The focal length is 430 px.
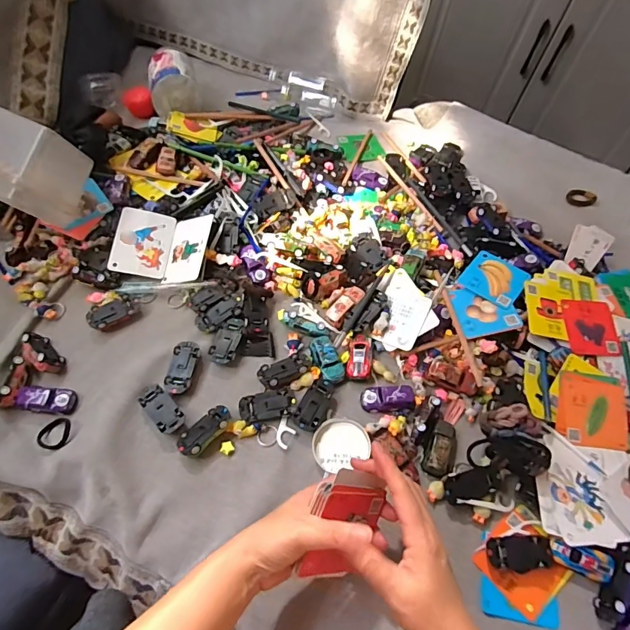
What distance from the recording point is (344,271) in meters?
0.60

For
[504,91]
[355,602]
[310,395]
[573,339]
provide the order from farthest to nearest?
[504,91] → [573,339] → [310,395] → [355,602]

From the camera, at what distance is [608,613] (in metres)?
0.41

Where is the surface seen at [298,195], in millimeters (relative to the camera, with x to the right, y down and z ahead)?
(-26, -181, 666)

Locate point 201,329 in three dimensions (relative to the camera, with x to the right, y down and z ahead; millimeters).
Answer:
(-146, 20, 555)

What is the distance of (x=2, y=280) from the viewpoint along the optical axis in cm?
58.8

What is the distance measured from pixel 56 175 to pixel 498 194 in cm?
65.9

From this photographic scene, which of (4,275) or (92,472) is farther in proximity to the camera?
(4,275)

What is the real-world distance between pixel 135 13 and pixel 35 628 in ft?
3.48

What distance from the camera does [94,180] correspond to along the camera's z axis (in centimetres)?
64.9

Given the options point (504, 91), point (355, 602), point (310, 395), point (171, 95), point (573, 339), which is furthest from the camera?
point (504, 91)

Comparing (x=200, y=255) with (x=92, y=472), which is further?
(x=200, y=255)

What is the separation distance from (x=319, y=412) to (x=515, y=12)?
1.18 meters

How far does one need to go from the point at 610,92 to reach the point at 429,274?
0.95 metres

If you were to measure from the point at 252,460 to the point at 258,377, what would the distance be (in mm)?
95

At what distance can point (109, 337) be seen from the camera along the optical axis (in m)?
0.55

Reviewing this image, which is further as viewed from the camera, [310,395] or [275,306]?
[275,306]

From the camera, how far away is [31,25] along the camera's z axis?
2.276ft

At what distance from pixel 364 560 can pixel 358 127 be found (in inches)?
28.67

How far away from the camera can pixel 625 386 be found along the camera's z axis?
543 mm

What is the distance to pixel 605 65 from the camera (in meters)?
1.11

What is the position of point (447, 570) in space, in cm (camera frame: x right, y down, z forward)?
(10.0, 19.4, 32.2)

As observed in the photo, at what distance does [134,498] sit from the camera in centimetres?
44.8
